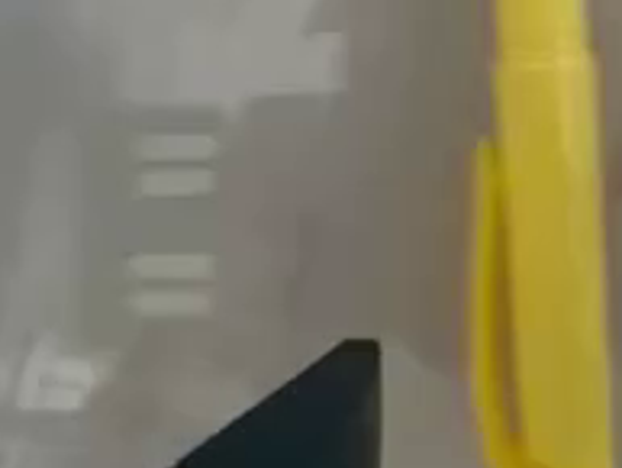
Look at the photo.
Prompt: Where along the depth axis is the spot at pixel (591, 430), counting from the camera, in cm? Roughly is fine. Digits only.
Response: 13

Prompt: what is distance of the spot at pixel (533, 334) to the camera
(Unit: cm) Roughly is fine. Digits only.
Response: 13

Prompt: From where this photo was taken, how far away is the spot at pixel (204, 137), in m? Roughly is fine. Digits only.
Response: 0.13

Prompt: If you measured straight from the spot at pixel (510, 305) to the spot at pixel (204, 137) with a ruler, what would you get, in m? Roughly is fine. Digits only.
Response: 0.04

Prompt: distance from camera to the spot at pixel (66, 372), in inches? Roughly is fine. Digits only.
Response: 6

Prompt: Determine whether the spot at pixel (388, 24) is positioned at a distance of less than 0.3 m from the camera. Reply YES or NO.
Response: YES.

